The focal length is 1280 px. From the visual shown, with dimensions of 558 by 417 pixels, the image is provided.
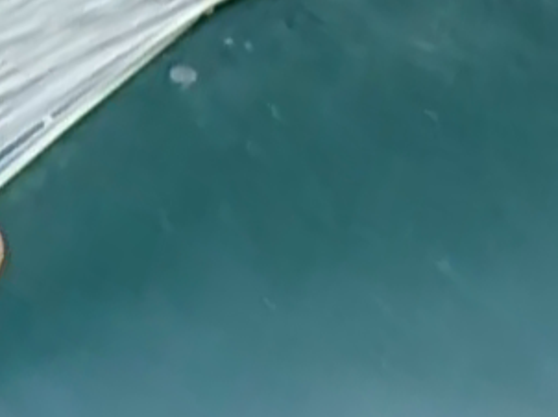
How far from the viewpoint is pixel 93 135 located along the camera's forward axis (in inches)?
13.21

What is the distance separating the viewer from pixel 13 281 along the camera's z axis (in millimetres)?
304

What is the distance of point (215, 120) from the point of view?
0.34 m

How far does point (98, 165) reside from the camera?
329 mm

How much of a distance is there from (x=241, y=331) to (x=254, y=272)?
0.02 meters

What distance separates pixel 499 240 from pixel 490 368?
0.106 ft

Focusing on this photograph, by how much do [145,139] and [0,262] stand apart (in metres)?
0.05

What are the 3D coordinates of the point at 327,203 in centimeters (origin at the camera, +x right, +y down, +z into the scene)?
(1.2, -0.1, 31.7)

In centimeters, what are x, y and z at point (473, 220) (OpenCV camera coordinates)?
(4.7, 0.3, 31.1)

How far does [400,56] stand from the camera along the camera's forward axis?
35.4 centimetres

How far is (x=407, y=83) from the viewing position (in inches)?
13.63

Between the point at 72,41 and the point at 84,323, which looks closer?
the point at 84,323

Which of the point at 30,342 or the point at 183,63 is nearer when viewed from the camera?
the point at 30,342

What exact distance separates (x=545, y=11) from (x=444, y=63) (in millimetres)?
34

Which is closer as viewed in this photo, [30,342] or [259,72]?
[30,342]

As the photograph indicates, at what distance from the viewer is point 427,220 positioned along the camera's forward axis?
312mm

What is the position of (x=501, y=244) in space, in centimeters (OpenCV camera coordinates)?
(5.3, 0.9, 30.7)

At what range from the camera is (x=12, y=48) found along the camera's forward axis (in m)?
0.35

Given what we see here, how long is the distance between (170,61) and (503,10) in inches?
3.79

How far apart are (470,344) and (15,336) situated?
104 mm

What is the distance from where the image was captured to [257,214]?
0.32 m
